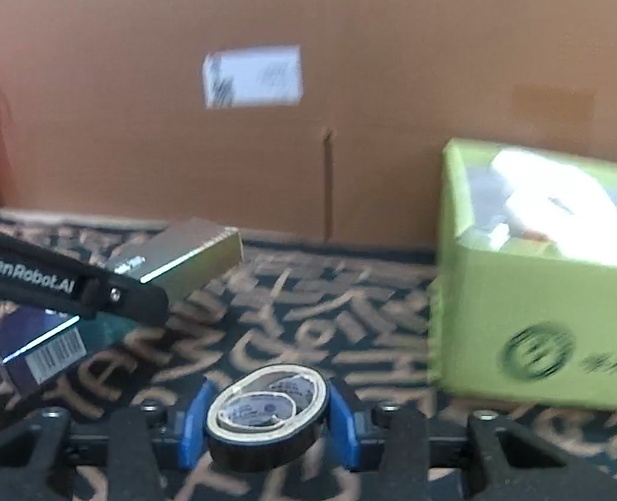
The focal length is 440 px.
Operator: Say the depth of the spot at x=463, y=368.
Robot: It's about 0.199 m away.
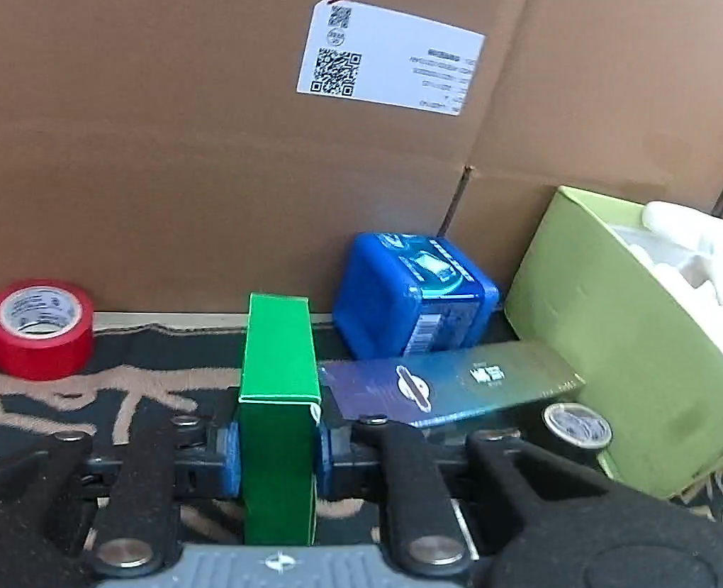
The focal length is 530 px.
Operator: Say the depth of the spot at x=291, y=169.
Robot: It's about 0.215 m away.
